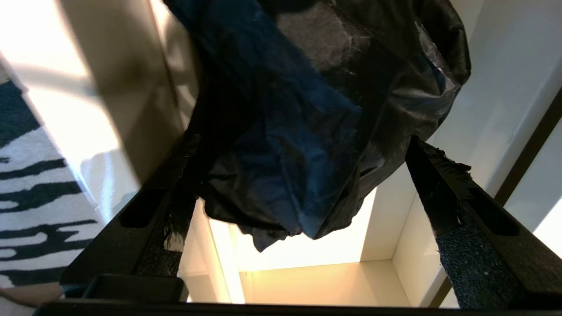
Query: which one closer to camera, pixel x=409, y=213 or pixel x=15, y=103? Reply in plain English.
Result: Pixel x=409, y=213 is closer to the camera.
Query: Which is at a greater distance from the camera, pixel x=34, y=164 or pixel x=349, y=236? Reply in plain English.
Result: That would be pixel x=34, y=164.
Query: Say the depth of pixel x=344, y=299. Reply in plain English.
Result: Around 328 mm.
Query: Where along the depth axis is pixel x=34, y=280, counting from the camera? Reply in plain English.
Result: Pixel x=34, y=280 sits about 759 mm away.
